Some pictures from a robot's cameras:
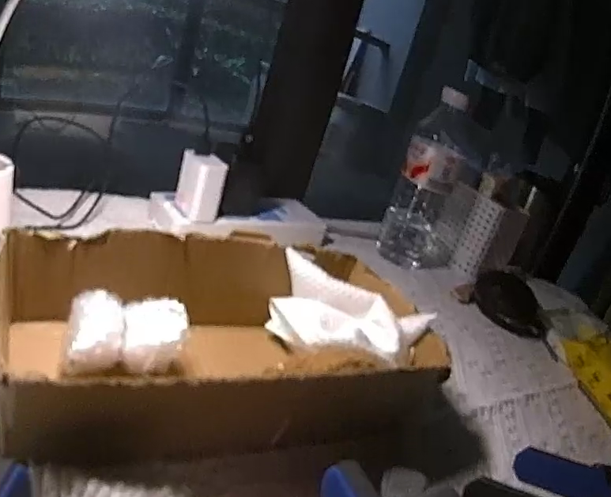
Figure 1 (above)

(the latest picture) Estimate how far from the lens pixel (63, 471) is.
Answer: About 16.2 centimeters from the camera.
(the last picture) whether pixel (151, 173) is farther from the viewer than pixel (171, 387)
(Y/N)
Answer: Y
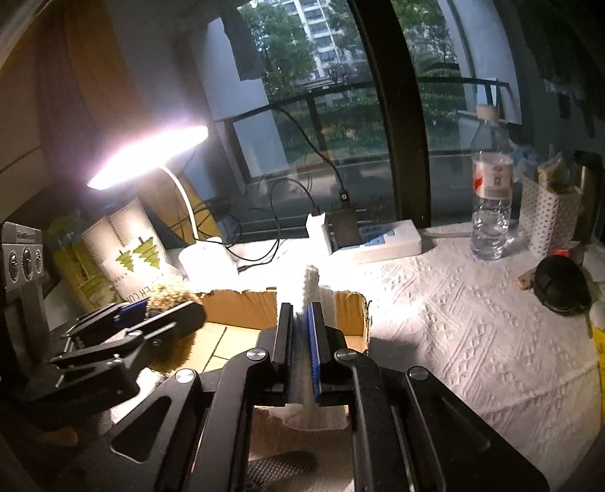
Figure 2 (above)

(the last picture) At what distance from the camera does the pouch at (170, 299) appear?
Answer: Around 13.2 centimeters.
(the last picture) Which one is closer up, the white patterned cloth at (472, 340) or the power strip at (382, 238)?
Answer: The white patterned cloth sits closer.
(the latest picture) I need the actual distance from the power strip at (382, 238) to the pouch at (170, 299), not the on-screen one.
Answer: Around 32.0 centimeters.
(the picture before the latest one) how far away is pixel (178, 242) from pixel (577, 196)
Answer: That's roughly 109.5 centimeters.
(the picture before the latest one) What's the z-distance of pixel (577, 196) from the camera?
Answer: That's 106.8 centimeters.
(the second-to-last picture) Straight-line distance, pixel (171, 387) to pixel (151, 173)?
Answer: The distance is about 44.0 centimeters.
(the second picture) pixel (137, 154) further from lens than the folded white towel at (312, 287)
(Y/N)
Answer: Y
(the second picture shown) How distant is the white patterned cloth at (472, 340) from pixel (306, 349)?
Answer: Straight line: 21.5 centimeters.
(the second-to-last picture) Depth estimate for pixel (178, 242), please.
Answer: About 30.3 centimeters.
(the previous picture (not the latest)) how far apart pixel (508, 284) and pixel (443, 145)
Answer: About 17.5 centimeters, straight-line.
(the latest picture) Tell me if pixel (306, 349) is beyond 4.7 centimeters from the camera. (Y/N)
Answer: Y
